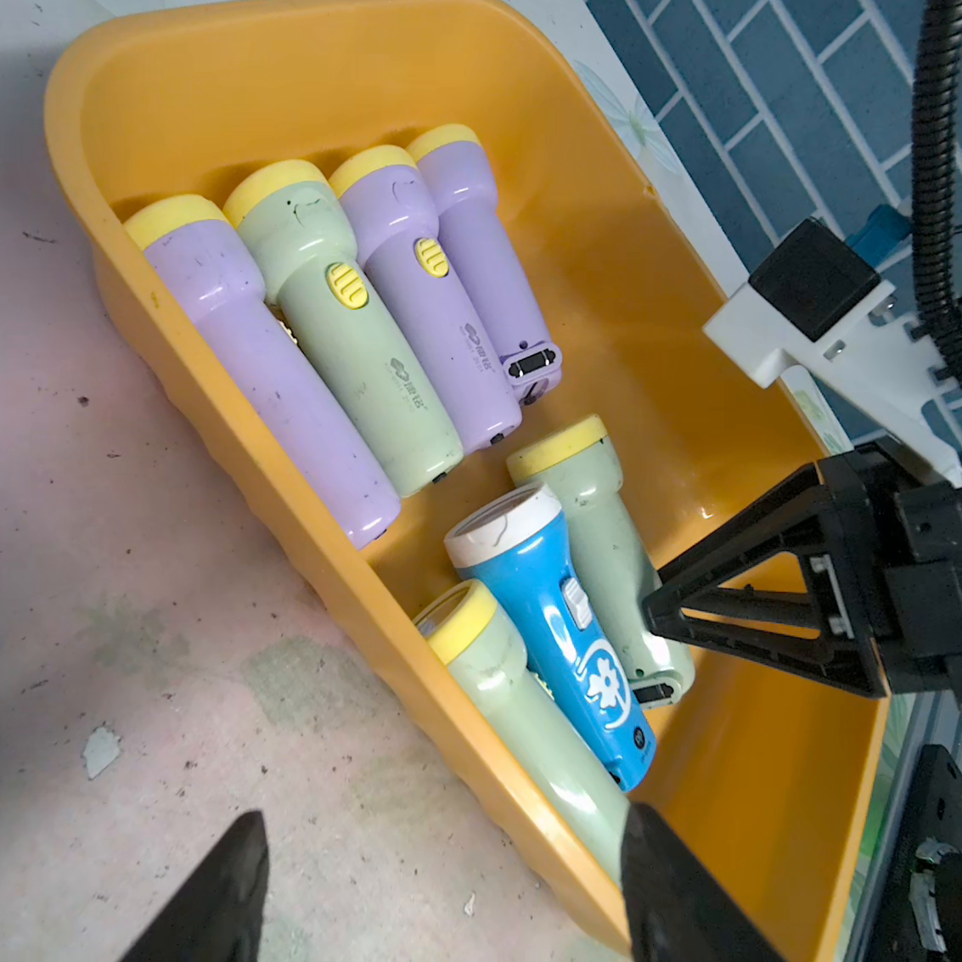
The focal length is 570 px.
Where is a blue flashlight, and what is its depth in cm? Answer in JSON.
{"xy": [511, 541], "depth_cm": 20.9}
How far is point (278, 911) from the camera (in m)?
0.179
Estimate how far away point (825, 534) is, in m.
0.191
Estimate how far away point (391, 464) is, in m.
0.210
